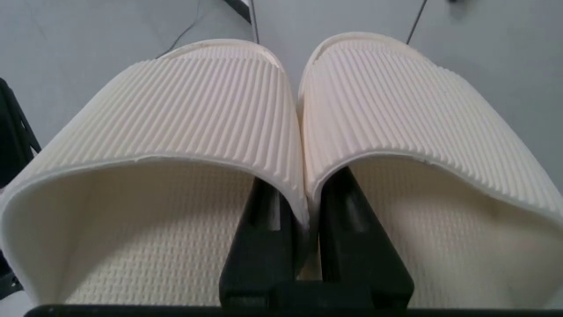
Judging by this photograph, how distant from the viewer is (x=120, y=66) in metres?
0.920

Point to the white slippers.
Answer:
(211, 114)
